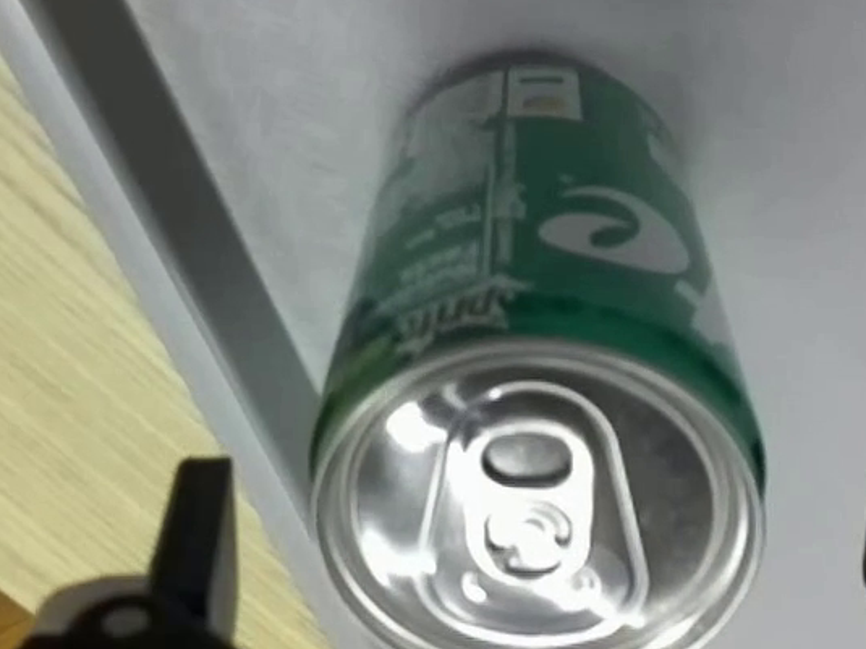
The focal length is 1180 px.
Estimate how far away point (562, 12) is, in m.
0.212
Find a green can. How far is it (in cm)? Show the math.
Pixel: (539, 462)
Edges: (331, 371), (738, 371)
Apparent span = 738 - 331 = 407 px
Physical span: about 4.9 cm
Distance = focal length * physical span / apparent span = 1180 * 4.9 / 407 = 14.2 cm
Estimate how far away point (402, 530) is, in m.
0.145
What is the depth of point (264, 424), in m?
0.254
